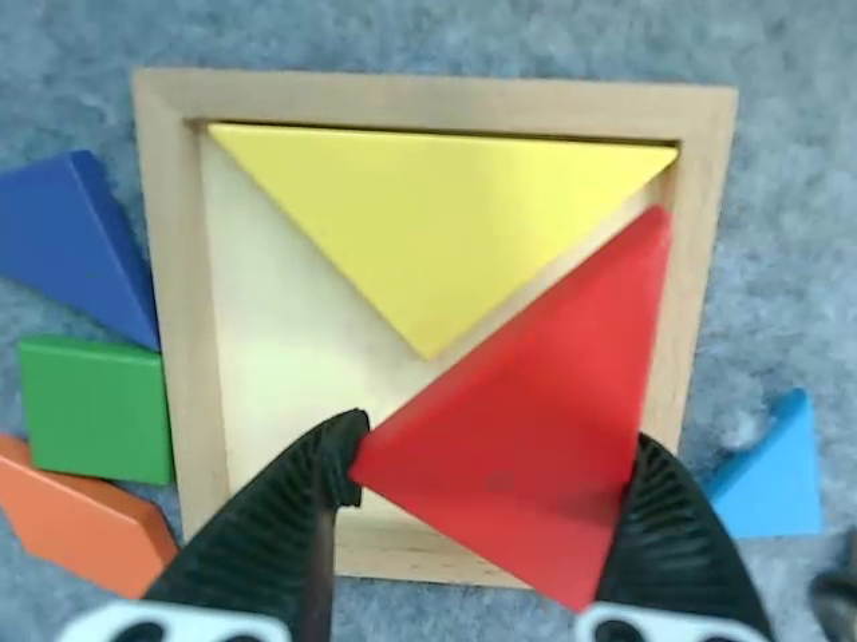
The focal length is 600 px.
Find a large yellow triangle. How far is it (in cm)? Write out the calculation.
Position in the image: (430, 221)
Opposite edges: (432, 356), (442, 136)
Size in pixels = √((442 − 432)² + (356 − 136)²) = 220 px
Physical size ≈ 4.9 cm
Depth = focal length × physical size / size in pixels = 600 × 4.9 / 220 = 13.4 cm
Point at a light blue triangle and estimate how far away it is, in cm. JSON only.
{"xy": [770, 467], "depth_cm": 14.1}
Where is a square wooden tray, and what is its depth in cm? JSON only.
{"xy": [166, 266], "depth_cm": 13.9}
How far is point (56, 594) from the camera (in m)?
0.183
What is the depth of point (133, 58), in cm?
13.3
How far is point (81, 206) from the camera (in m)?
0.135
